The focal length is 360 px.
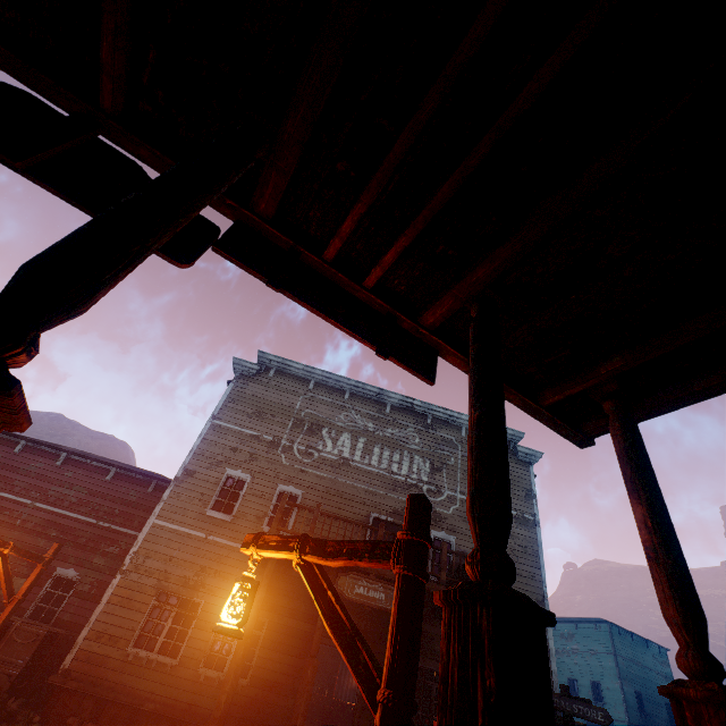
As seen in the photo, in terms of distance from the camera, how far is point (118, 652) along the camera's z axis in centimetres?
982

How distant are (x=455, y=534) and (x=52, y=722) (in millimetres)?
12365

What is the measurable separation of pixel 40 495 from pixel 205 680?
10.1 metres

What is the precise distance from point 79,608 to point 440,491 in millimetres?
13426

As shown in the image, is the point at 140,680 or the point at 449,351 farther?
the point at 140,680

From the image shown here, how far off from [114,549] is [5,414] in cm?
1664

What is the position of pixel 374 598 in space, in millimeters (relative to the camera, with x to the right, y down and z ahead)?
(298, 5882, 9070)

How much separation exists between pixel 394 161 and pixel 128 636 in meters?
13.6

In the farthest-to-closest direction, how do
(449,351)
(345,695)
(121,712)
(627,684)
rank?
(627,684), (345,695), (121,712), (449,351)

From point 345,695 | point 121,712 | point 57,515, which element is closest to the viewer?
point 121,712

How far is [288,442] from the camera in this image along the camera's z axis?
48.2ft

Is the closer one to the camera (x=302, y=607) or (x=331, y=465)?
(x=302, y=607)

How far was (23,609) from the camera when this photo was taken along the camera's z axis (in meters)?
12.1

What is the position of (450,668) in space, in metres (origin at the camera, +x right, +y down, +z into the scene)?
(0.33, 1.14, 1.36)

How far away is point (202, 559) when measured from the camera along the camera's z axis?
1157 centimetres

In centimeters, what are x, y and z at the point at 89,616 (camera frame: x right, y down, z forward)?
(-929, 859, 1230)

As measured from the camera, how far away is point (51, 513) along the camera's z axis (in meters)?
13.9

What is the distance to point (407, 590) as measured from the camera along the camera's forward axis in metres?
2.26

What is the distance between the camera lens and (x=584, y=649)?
30797mm

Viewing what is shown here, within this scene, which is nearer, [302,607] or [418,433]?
[302,607]

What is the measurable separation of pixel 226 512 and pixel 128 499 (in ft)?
16.2

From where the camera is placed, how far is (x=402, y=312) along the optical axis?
3.07 m

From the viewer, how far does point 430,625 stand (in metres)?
11.8
